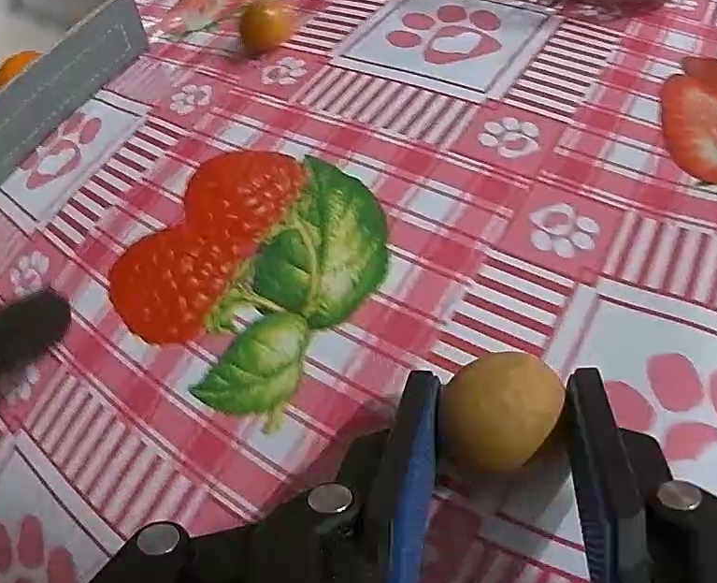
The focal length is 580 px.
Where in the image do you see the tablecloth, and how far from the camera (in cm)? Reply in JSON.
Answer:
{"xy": [701, 280], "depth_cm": 13.4}

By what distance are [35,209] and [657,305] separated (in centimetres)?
22.8

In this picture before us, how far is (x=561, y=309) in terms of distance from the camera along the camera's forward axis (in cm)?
14.0

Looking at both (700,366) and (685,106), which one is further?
(685,106)

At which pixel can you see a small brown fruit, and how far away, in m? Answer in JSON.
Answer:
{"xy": [504, 412], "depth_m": 0.105}

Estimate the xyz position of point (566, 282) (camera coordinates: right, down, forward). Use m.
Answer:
(0.054, -0.002, 0.144)

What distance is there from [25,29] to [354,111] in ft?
0.917

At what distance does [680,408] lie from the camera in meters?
0.118

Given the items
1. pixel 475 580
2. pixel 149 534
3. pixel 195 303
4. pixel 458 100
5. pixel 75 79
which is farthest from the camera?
pixel 75 79

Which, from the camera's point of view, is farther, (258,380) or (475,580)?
(258,380)

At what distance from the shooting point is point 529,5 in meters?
0.219

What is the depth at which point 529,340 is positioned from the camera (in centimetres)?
13.8

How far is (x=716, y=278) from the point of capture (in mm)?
133

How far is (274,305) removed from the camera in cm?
16.0

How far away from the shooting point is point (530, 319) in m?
0.141

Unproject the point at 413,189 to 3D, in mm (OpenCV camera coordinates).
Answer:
(16, -31, 172)

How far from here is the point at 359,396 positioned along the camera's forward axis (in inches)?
5.51

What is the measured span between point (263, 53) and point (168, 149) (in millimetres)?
61

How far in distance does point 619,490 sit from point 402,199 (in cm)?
11.5
